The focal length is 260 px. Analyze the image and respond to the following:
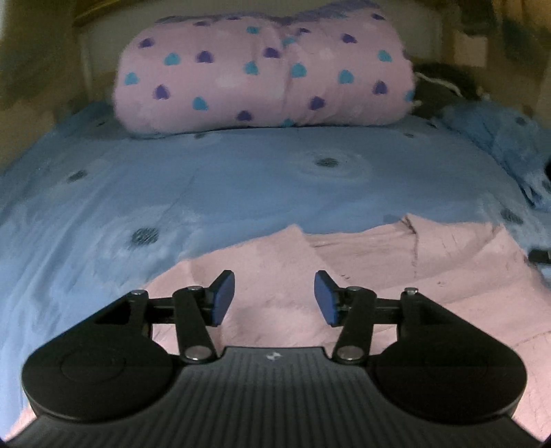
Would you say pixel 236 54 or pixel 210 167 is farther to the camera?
pixel 236 54

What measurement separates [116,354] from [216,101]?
0.639 m

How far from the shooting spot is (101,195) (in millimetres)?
415

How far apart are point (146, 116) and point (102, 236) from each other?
42.8 cm

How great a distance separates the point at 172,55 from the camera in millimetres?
529

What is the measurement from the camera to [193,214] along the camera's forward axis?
1.173 feet

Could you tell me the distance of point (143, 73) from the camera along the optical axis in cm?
53.2

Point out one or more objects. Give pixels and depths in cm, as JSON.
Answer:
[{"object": "pink garment", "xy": [430, 262], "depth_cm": 25.0}]

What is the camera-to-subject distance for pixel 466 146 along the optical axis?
595 millimetres

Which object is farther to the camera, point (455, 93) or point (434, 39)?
point (434, 39)

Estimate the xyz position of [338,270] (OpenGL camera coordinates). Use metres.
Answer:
(0.065, -0.055, -0.256)

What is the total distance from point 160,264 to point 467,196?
0.504 meters

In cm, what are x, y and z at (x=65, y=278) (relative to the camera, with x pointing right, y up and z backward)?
(-27.2, -7.9, -24.4)

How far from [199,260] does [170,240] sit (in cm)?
7.5

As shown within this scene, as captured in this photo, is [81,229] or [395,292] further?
[81,229]

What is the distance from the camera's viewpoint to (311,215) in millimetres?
349

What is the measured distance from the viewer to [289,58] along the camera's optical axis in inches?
21.95

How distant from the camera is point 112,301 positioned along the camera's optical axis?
225 mm
